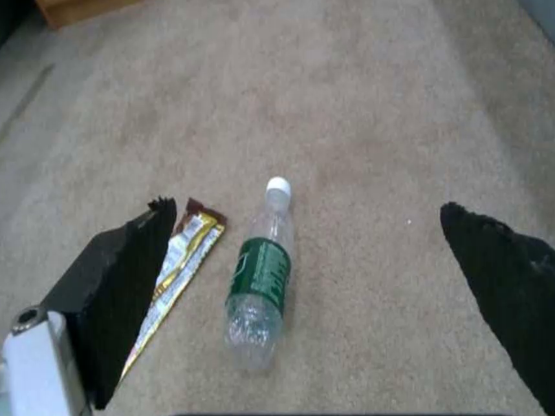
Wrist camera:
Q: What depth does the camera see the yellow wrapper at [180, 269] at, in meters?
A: 0.405
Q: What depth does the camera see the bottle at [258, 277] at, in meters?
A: 0.300
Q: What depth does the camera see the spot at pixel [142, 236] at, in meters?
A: 0.096
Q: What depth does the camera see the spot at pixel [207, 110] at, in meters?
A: 0.584
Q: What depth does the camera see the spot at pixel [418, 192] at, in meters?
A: 0.384
